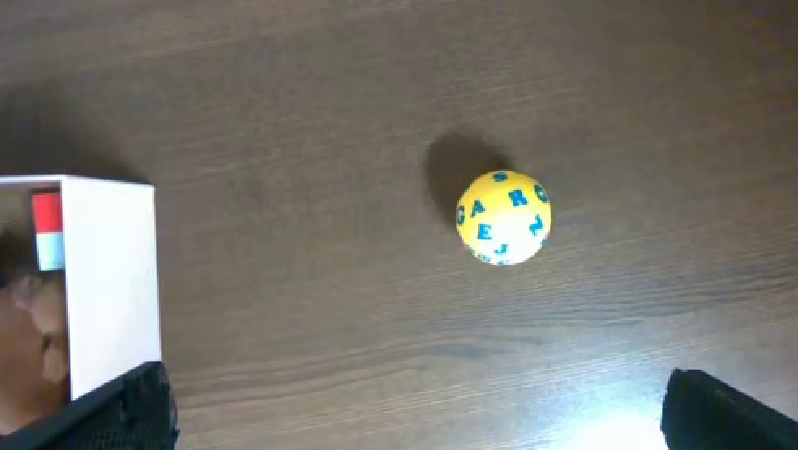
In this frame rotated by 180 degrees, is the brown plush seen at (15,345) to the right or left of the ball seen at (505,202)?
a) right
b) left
a
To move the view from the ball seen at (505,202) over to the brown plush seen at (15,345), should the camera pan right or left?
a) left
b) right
a
